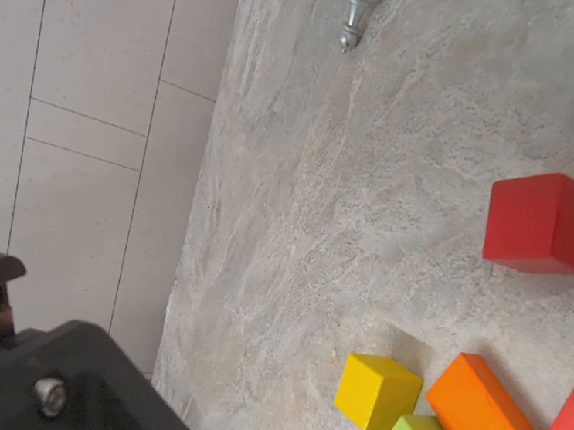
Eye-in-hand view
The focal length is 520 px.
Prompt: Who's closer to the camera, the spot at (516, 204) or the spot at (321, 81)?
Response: Measured from the camera, the closer of the spot at (516, 204) and the spot at (321, 81) is the spot at (516, 204).

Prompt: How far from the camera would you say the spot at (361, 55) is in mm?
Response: Looking through the camera, the spot at (361, 55) is about 382 mm away.

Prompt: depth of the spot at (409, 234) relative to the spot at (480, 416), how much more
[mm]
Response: The additional distance from the camera to the spot at (409, 234), beyond the spot at (480, 416), is 89 mm.

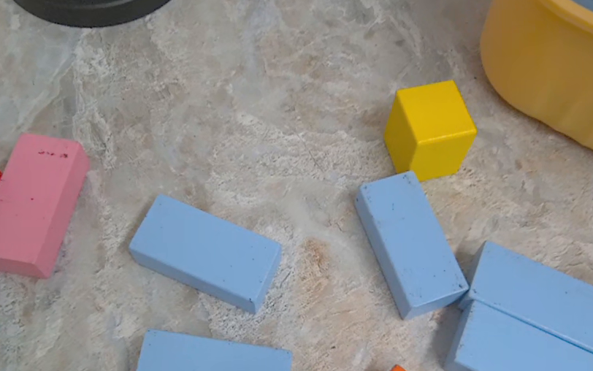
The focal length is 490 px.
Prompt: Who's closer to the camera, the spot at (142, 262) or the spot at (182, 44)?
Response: Measured from the camera, the closer of the spot at (142, 262) and the spot at (182, 44) is the spot at (142, 262).

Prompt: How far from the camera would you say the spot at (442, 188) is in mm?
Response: Looking through the camera, the spot at (442, 188) is about 240 mm away.

